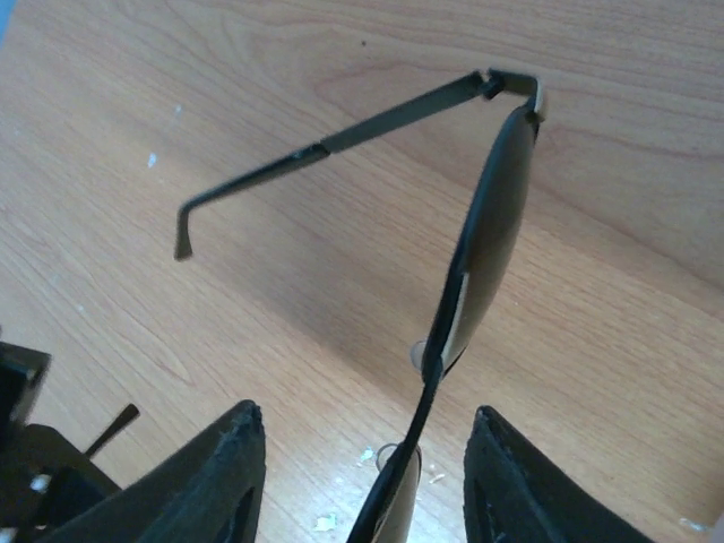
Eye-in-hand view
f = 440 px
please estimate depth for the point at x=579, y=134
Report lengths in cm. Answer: 16.1 cm
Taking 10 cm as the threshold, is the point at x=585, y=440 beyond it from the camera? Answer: Yes
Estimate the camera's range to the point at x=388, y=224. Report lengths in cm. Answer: 19.2 cm
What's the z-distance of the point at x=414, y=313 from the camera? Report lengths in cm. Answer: 18.4 cm
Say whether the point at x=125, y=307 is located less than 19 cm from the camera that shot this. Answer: No
